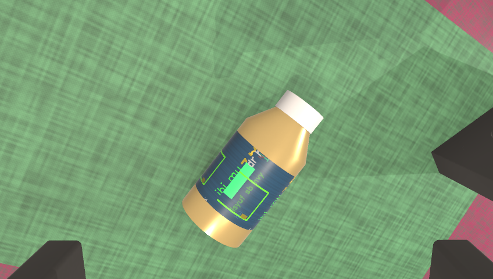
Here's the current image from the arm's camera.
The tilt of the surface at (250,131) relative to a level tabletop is 68°.
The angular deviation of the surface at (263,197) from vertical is 79°.
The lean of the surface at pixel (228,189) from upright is 53°.
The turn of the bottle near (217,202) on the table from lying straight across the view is 50°.
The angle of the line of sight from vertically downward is 25°.
